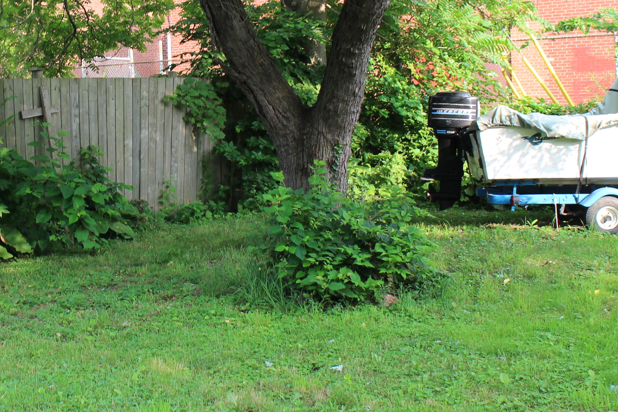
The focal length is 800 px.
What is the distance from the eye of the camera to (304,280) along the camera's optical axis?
20.3ft

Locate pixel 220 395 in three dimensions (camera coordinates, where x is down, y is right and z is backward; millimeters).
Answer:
(1076, -506, -4559)

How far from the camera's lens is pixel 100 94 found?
31.3ft

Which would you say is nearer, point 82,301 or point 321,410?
point 321,410

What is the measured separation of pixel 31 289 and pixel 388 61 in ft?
23.7

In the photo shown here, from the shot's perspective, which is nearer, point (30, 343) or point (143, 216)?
point (30, 343)

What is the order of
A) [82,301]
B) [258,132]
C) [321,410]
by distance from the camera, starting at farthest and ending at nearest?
[258,132] → [82,301] → [321,410]

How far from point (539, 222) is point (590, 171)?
3.19 feet

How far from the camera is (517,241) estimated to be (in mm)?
8540

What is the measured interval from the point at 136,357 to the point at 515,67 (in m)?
14.8

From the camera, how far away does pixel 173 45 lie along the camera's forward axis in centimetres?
2307

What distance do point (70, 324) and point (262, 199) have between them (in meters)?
1.93

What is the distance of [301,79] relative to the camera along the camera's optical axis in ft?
37.3

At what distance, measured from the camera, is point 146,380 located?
186 inches

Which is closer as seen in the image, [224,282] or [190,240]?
[224,282]

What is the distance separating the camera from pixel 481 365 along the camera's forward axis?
5039 mm

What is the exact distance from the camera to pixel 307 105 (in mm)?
8150

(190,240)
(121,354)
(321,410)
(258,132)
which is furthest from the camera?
(258,132)

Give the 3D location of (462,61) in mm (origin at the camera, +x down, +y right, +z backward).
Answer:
(-2173, 2268, -12371)

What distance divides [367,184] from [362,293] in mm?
5151

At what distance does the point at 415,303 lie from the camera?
6298 mm

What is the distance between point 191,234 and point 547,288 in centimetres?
405

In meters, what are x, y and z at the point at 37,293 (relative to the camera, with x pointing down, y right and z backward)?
(0.76, -2.33, -6.69)
